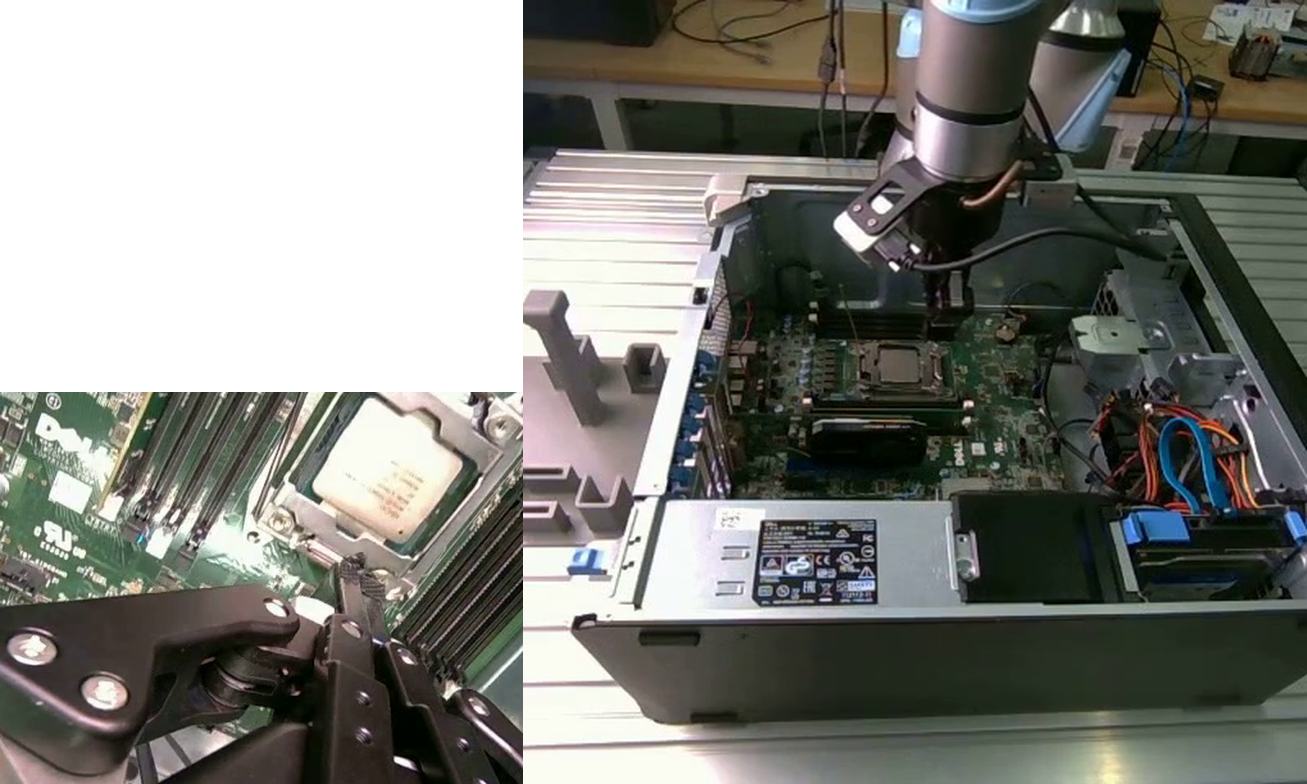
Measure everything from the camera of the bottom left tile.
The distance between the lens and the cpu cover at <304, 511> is 7.4 inches.
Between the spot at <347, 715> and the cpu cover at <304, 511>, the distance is 4.4 inches.
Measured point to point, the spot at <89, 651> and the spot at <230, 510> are 4.9 inches apart.
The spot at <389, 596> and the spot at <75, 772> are 6.1 inches apart.
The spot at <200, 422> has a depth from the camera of 7.1 inches.
